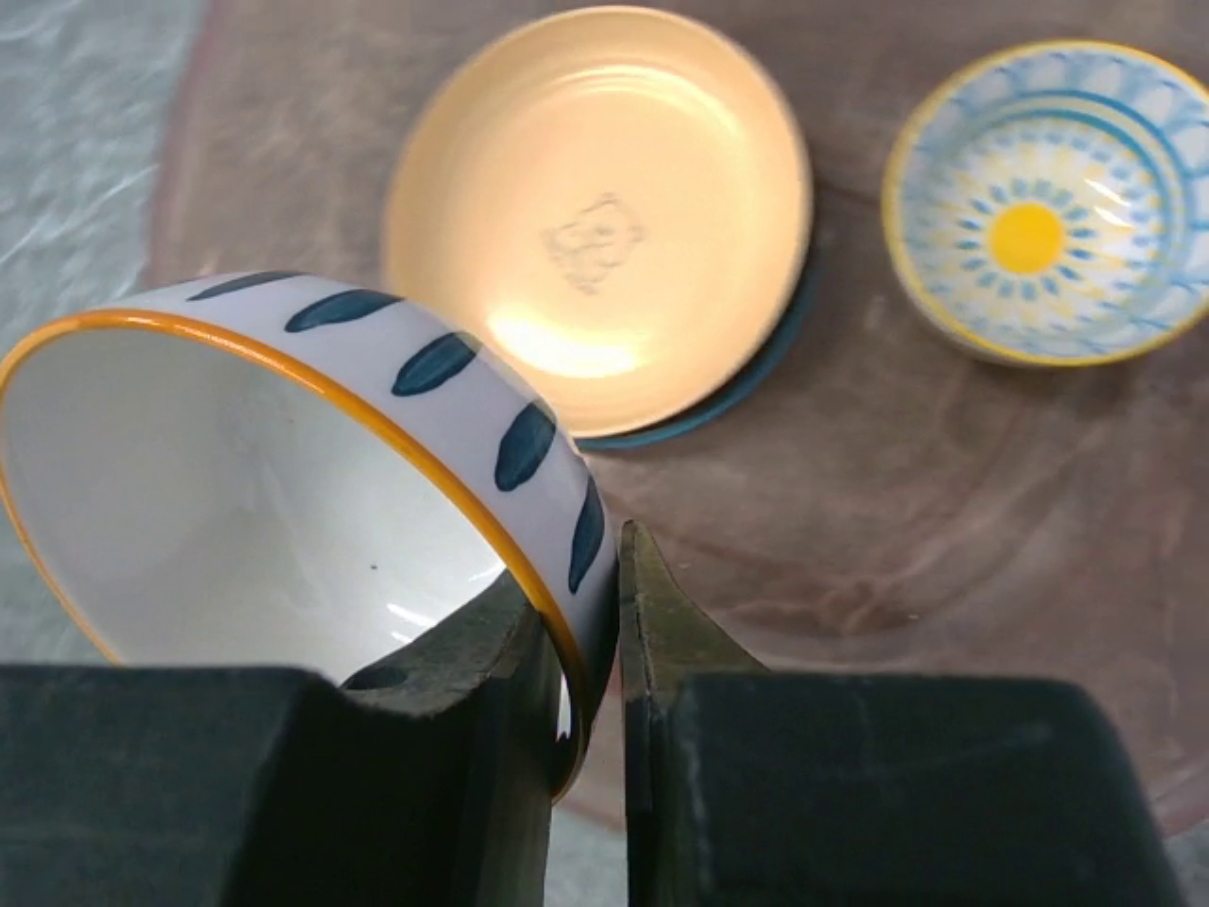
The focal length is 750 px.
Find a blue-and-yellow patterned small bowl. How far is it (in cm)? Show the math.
Pixel: (1047, 188)
Endpoints: (1045, 44), (1045, 363)
Size in the image = 363 − 44 = 319 px
Actual size ≈ 12.1 cm
Distance = focal length × actual size / size in the image = 750 × 12.1 / 319 = 28.4 cm
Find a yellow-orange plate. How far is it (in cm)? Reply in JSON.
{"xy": [597, 208], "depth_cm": 35.7}
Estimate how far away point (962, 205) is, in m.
0.32
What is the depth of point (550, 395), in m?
0.35
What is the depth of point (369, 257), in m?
0.43
